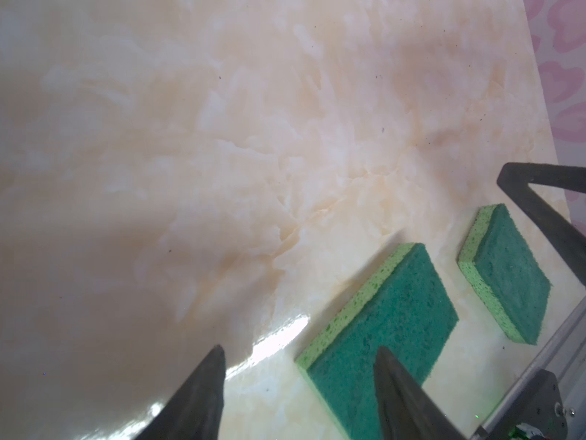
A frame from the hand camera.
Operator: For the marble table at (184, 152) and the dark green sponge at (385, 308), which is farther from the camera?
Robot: dark green sponge
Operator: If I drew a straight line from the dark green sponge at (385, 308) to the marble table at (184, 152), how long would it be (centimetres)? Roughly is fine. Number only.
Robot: 14
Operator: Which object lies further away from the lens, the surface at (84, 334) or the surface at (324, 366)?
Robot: surface at (324, 366)
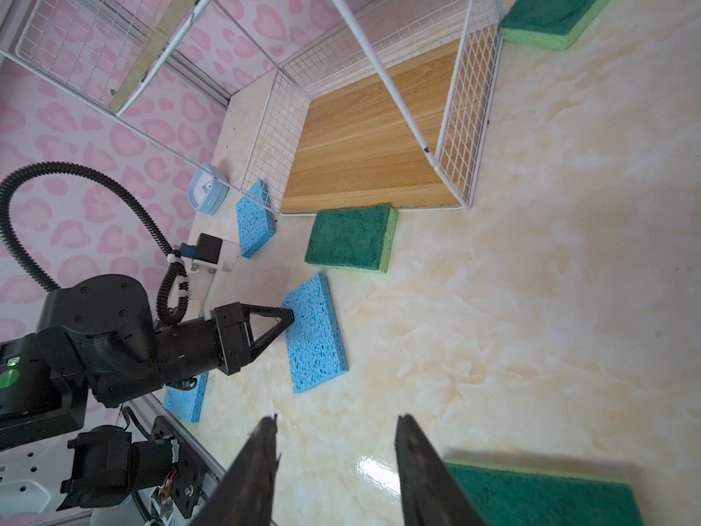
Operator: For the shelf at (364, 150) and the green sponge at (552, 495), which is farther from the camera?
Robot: shelf
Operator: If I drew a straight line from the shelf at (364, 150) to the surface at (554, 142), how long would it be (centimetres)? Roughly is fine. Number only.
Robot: 20
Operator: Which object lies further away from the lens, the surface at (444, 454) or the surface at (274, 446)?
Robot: surface at (444, 454)
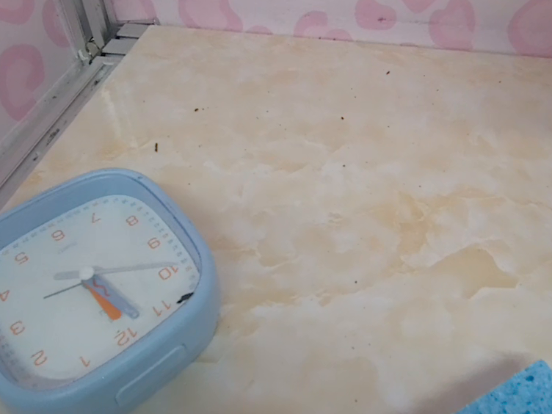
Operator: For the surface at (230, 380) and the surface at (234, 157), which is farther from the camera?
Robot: surface at (234, 157)
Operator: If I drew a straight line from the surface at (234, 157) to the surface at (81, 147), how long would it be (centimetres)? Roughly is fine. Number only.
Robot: 10
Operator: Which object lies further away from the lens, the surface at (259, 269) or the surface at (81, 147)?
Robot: surface at (81, 147)
